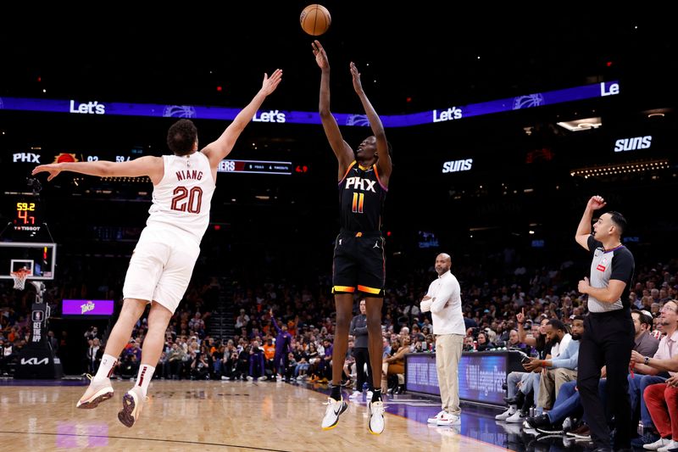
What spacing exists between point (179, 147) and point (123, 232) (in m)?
28.5

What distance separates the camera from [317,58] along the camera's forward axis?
5797mm

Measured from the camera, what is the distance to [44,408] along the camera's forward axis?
398 inches

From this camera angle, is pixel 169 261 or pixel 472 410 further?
pixel 472 410

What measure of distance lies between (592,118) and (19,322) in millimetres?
24078

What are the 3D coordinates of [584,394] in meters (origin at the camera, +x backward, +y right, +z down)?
(-6.08, 2.23, 1.53)

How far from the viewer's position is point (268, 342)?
77.6 feet

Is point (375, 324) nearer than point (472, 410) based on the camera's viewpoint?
Yes

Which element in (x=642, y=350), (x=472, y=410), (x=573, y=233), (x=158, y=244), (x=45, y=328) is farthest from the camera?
(x=573, y=233)

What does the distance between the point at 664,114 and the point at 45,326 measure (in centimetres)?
2221

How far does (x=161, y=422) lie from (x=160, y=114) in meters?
24.1

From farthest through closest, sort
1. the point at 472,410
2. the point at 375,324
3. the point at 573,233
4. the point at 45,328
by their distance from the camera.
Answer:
the point at 573,233 → the point at 45,328 → the point at 472,410 → the point at 375,324

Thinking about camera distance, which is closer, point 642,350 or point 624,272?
point 624,272

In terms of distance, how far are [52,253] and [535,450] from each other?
16.3 m

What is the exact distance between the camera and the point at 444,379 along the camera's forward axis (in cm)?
885

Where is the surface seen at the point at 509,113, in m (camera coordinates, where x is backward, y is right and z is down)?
(-28.52, 7.27, -4.80)

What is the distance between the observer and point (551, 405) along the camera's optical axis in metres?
8.63

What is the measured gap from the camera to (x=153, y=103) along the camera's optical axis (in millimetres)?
30547

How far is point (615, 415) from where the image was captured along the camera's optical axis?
6164 millimetres

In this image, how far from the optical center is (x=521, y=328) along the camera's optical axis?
10.5 m

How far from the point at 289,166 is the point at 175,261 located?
26972 millimetres

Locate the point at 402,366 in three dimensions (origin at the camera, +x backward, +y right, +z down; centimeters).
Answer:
(-1509, 142, 317)

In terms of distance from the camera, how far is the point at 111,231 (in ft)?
104
